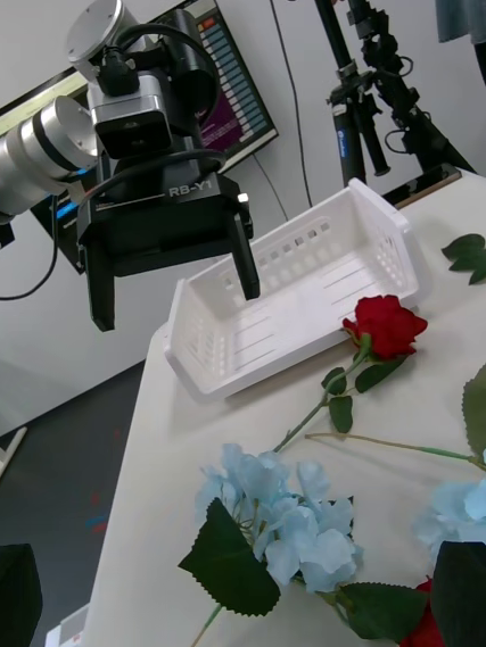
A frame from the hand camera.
From the camera, how far is the spot at pixel x=409, y=515? (in m) Round it.
0.4 m.

Estimate depth: the spot at pixel x=227, y=84. (in m) Round it.
1.9 m.

In terms of distance to the camera, which is greater: the spot at pixel x=262, y=117 or the spot at pixel x=272, y=503?
The spot at pixel x=262, y=117.

Tell me how far into the scene the spot at pixel x=307, y=141 sits, measured from the camera. (in m) Round it.
2.2 m.

